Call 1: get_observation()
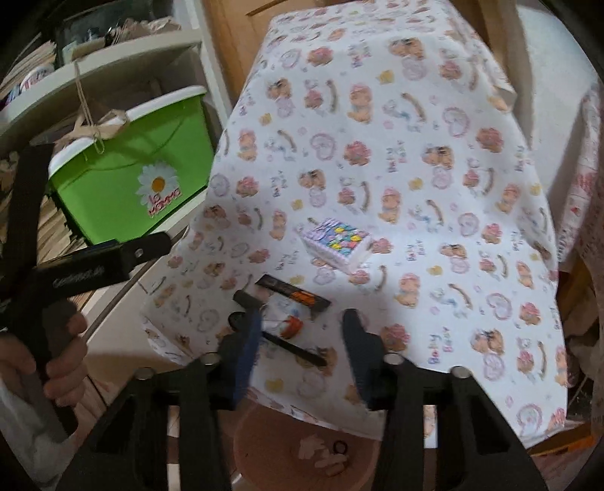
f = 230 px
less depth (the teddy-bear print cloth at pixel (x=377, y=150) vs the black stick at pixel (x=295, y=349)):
The black stick
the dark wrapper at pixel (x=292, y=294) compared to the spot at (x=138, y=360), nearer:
The dark wrapper at pixel (x=292, y=294)
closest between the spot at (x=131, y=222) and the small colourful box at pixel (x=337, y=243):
The small colourful box at pixel (x=337, y=243)
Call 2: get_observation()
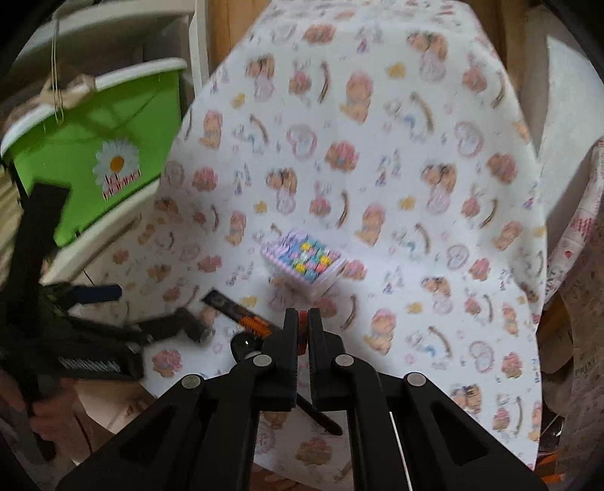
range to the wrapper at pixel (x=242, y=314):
21.1 centimetres
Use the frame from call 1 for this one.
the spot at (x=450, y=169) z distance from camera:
22.2 centimetres
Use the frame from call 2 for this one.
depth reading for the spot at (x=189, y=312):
21.5 centimetres
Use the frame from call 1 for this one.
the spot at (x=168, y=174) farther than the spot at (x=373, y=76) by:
26.7 centimetres
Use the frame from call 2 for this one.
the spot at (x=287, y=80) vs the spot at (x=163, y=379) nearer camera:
The spot at (x=163, y=379)
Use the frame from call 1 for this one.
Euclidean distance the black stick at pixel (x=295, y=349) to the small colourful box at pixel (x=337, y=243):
13.0 centimetres
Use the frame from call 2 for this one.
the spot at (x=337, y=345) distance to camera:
8.5 centimetres
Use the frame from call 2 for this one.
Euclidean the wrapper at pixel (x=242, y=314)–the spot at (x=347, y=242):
13.7 centimetres
